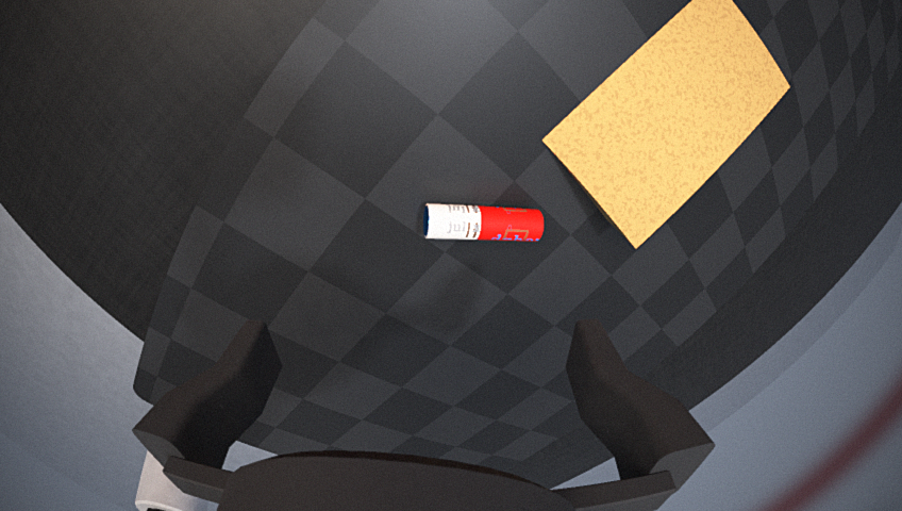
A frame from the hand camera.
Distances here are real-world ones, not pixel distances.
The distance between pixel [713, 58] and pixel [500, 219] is 12.8 cm.
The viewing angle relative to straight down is 36 deg.
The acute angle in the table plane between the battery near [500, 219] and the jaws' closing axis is 10 deg.
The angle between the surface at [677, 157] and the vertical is 66 deg.
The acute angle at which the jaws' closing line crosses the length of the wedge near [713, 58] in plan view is 44 deg.
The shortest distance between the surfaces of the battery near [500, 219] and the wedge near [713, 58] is 2.2 cm.
